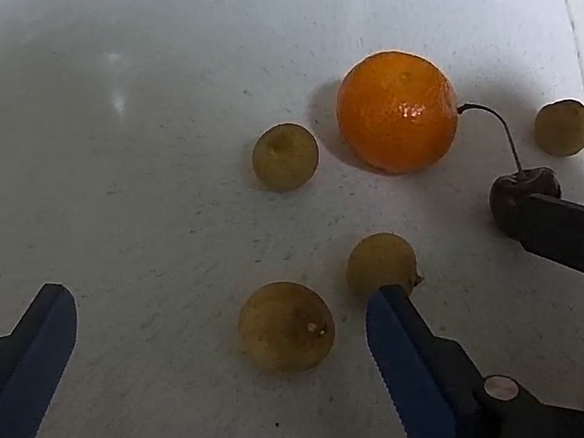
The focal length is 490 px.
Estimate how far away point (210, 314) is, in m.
0.15
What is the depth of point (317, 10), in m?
0.25
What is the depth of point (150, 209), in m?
0.17
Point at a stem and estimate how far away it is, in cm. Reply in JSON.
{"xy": [505, 124], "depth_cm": 19.6}
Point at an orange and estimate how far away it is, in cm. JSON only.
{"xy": [395, 103], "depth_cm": 15.9}
